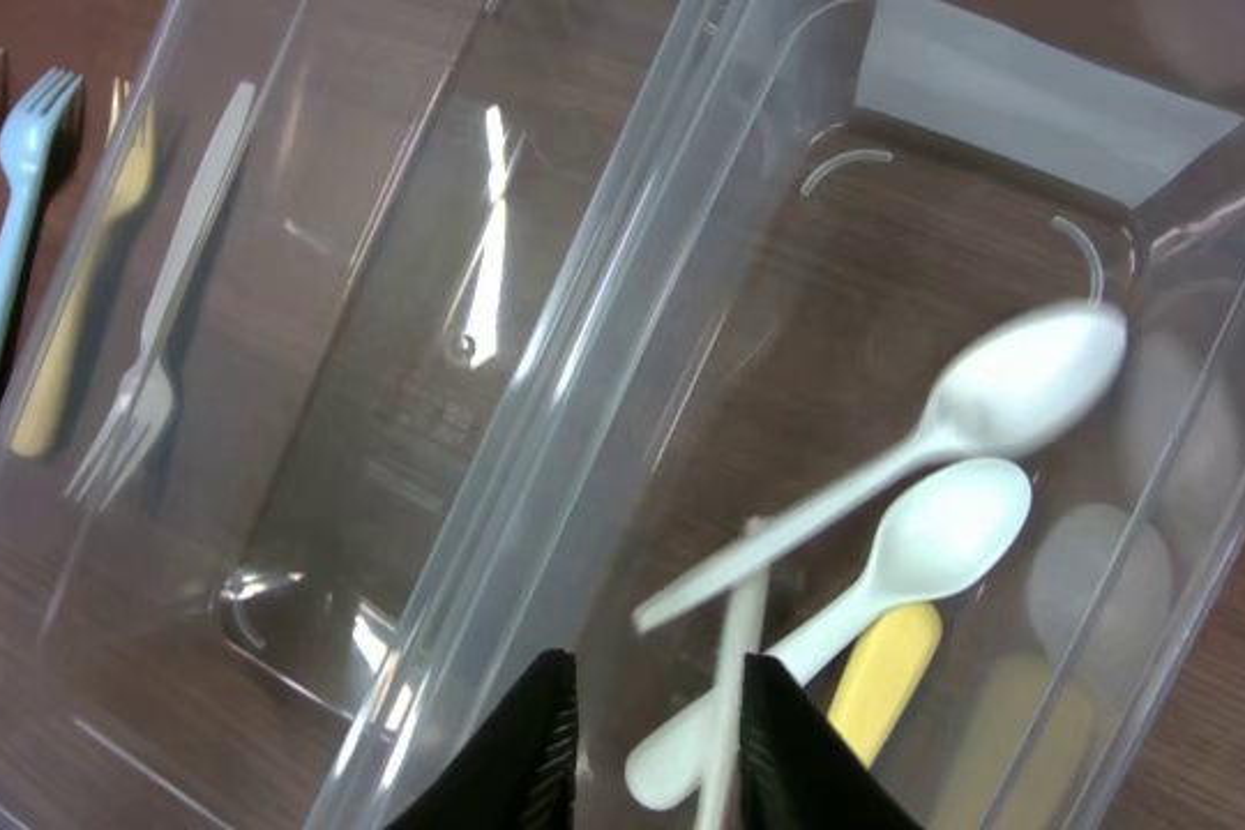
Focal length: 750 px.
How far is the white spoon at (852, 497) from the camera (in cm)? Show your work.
True size ≈ 17.2 cm
Endpoints: (668, 621), (1122, 318)
Size in pixels = √((1122 − 668)² + (621 − 318)²) = 546 px
Depth = focal length × true size / size in pixels = 750 × 17.2 / 546 = 23.6 cm
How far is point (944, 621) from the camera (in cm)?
23.9
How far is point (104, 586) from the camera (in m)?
0.30
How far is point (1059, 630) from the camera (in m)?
0.23
